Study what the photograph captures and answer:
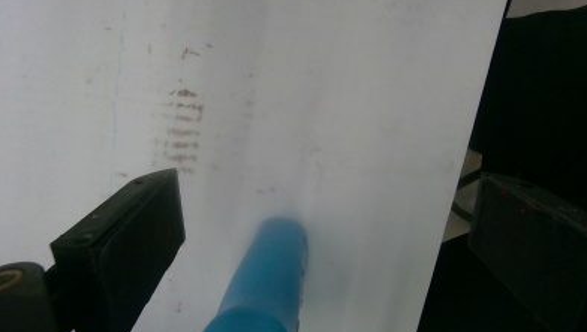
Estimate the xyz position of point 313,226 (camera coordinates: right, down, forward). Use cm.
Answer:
(1.7, 5.0, 27.1)

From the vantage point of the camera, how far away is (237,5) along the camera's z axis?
250mm

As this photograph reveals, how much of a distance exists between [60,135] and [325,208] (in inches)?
9.19

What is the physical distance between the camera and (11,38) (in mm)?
258

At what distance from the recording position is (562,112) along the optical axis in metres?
0.362

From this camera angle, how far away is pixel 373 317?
0.919ft

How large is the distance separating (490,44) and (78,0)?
1.050 ft

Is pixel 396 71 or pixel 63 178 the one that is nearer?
pixel 396 71

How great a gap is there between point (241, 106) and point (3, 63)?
0.199 m

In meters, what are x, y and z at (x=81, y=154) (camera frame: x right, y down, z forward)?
(-0.182, -0.010, 0.277)

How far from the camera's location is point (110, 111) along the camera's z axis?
0.268 m

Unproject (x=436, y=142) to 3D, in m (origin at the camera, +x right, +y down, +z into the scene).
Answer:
(0.112, -0.018, 0.254)

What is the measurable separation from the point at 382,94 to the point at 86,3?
24.5 cm

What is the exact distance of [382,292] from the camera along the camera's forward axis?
27.6cm

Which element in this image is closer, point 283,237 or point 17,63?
point 283,237

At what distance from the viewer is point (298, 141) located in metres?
0.262

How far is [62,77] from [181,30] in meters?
0.108

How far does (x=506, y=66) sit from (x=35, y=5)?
46.8cm

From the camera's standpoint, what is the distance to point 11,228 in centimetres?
29.5

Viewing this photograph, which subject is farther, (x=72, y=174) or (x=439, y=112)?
(x=72, y=174)

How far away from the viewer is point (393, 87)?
0.252 m
